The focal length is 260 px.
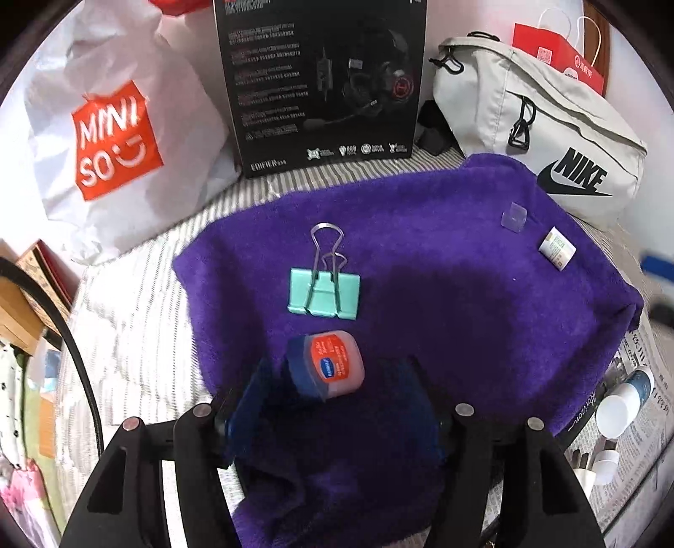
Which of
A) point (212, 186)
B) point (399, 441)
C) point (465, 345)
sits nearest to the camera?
point (399, 441)

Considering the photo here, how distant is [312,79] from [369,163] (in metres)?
0.12

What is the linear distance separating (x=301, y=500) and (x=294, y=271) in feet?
0.40

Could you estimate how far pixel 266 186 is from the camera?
10.24 inches

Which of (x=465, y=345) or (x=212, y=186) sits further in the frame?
(x=212, y=186)

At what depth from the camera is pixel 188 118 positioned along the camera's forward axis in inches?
6.17

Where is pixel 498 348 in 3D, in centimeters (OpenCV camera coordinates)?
(10.6, 3.6, 13.8)

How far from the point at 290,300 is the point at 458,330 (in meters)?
0.11

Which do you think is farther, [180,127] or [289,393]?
[180,127]

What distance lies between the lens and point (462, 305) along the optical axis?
0.16 m

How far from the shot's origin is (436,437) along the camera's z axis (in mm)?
63

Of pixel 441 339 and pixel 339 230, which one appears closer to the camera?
pixel 441 339

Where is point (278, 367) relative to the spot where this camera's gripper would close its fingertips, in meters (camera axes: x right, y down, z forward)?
(-0.030, 0.007, 0.008)

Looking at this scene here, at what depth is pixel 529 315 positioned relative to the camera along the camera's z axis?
14.9 cm

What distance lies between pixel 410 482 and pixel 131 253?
30.8 cm

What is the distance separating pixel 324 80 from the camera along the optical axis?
0.634 feet

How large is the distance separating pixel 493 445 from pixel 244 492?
0.09m

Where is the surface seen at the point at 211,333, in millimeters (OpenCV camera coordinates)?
(-61, 21, 120)

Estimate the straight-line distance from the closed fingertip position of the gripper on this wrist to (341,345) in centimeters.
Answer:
1.0

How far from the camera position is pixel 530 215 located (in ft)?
0.70

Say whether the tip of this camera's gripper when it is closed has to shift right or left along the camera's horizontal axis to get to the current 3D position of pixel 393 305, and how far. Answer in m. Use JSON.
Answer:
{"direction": "right", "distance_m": 0.039}

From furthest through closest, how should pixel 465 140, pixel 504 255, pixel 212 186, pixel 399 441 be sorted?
pixel 465 140
pixel 212 186
pixel 504 255
pixel 399 441

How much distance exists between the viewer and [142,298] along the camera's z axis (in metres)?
0.18

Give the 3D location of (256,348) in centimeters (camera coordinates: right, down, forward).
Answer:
(-4.3, 3.1, 13.9)

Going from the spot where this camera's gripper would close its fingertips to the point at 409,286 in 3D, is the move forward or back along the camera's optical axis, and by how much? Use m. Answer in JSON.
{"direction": "forward", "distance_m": 0.038}

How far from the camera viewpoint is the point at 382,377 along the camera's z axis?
13.4cm

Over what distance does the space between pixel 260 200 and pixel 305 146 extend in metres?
0.08
